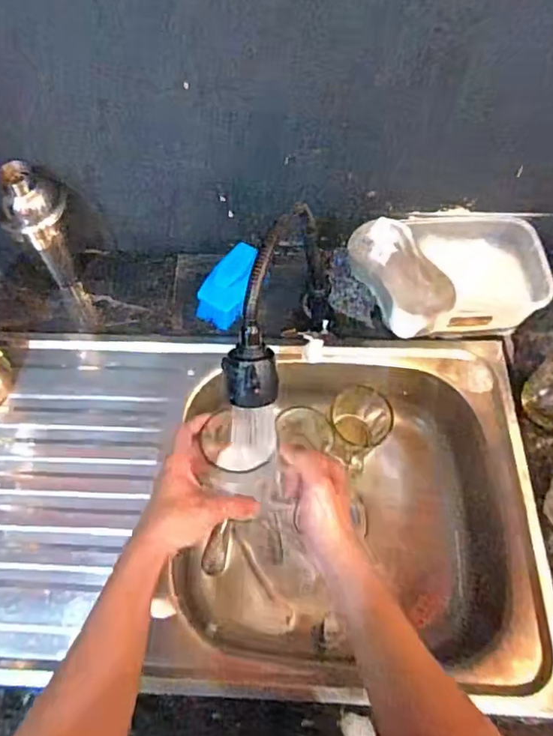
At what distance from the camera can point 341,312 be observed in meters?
0.764

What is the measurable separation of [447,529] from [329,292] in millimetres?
330

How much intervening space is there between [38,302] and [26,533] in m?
0.312

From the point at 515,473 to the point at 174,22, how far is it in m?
0.641

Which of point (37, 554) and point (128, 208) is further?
point (128, 208)

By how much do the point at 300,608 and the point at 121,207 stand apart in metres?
0.563

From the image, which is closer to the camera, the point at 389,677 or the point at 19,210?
the point at 389,677

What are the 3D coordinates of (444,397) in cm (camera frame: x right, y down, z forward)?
(21.4, 3.6, 78.4)

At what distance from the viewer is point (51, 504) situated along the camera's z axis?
681 millimetres

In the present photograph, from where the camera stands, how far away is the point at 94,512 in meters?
0.683

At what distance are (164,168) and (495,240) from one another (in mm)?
443

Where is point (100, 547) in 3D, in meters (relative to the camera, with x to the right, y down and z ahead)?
(-0.197, 0.199, 0.657)

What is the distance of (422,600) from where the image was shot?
2.513 feet

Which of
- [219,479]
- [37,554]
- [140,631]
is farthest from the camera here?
[37,554]

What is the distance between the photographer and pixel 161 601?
24.75 inches

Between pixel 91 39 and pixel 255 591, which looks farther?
pixel 255 591

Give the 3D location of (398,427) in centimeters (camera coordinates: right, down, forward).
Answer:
(16.3, 7.9, 82.6)

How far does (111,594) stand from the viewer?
0.494 metres

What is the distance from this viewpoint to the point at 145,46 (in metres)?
0.649

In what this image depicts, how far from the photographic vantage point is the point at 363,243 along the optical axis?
0.696m

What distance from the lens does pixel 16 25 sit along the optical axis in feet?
2.059

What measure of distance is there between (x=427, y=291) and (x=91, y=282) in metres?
0.451

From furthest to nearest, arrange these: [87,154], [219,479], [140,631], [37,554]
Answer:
[87,154], [37,554], [219,479], [140,631]
